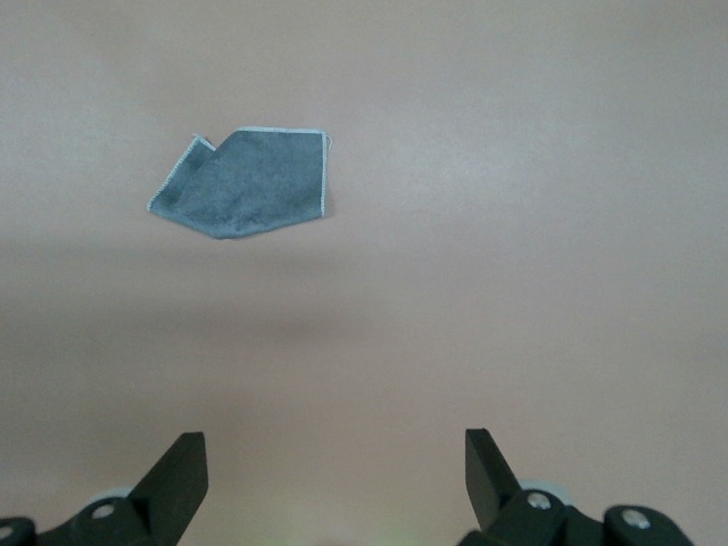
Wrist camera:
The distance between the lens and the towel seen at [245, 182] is 59.2 cm.
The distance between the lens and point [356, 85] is 57.9 cm.
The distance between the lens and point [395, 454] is 65.6 cm.
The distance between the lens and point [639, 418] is 65.0 cm.
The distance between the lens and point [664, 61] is 57.5 cm.
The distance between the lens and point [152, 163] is 59.2 cm.
